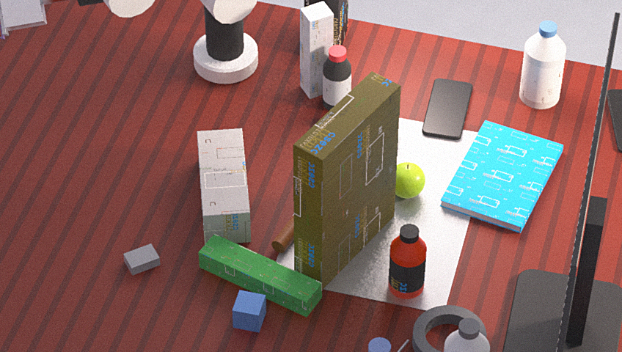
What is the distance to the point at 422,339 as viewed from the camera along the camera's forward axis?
262.6 centimetres

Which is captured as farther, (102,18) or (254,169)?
(102,18)

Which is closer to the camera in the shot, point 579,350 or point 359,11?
point 579,350

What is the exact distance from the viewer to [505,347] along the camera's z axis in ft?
8.639

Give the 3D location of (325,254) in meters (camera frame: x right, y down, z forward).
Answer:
(0.022, 0.121, 2.670)

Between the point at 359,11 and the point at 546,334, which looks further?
the point at 359,11

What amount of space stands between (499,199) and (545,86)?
0.819 ft

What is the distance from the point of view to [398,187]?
282.7 centimetres

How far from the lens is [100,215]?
283.5 cm

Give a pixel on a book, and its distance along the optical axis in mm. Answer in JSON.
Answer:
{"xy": [502, 176], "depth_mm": 2874}

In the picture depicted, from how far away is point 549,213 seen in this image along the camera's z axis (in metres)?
2.838

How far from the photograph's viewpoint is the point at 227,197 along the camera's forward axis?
2766mm

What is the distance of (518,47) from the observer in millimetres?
4176

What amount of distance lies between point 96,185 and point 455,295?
0.628 m

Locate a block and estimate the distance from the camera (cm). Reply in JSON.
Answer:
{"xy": [141, 259], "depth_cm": 274.6}

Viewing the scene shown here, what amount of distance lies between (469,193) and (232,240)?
39.6cm

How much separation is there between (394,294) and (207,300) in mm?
292

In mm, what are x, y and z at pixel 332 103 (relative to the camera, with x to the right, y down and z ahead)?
(37, -126, 2987)

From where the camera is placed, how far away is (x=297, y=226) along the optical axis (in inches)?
104.53
